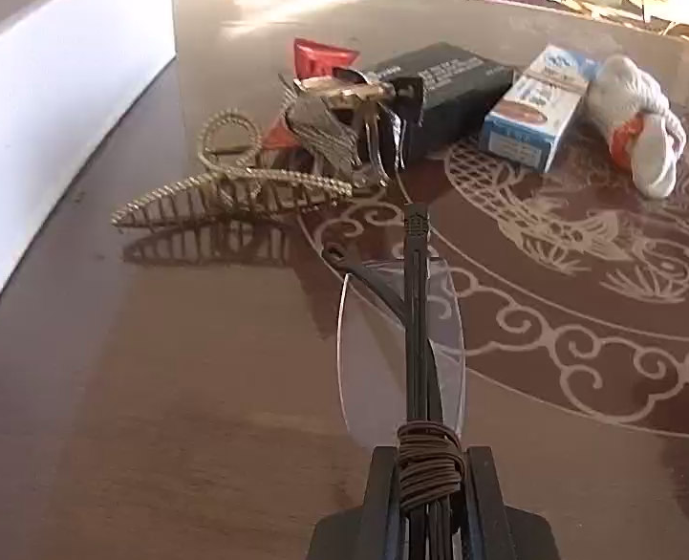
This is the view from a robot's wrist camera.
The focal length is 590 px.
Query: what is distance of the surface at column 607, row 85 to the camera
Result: The z-distance from the camera to the surface at column 607, row 85 is 33.6 centimetres.
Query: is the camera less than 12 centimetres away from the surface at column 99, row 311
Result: No
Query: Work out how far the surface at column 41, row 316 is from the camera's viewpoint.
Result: From where the picture was taken, the surface at column 41, row 316 is about 23.6 centimetres away.
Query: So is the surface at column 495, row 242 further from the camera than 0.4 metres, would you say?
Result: No
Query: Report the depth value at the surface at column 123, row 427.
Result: From the lens, the surface at column 123, row 427 is about 19.7 centimetres away.
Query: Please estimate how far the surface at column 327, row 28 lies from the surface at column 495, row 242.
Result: The distance separating the surface at column 327, row 28 and the surface at column 495, row 242 is roughly 32.2 centimetres.
